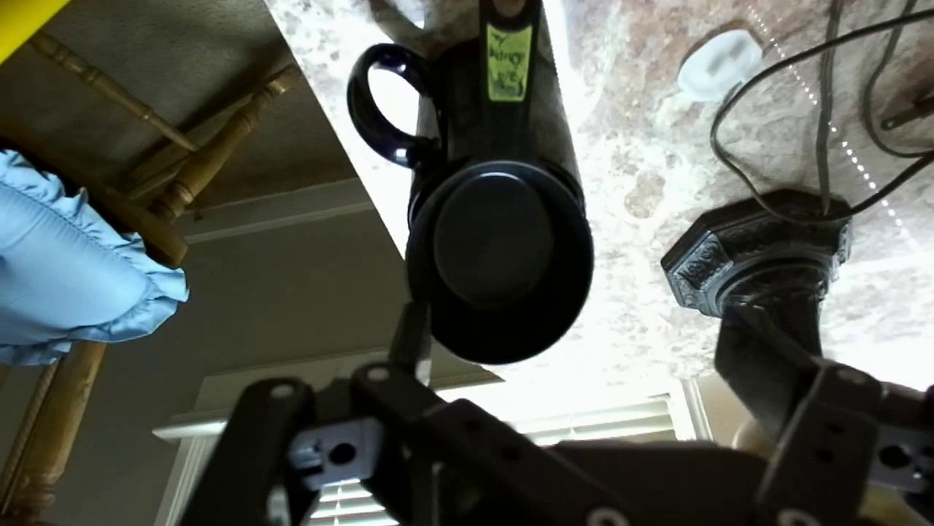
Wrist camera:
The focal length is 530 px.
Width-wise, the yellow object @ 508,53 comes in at 1.6 centimeters.
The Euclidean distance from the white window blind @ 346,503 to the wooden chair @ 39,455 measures 34.6 centimeters.
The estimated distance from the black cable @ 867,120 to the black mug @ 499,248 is 25.4 centimeters.
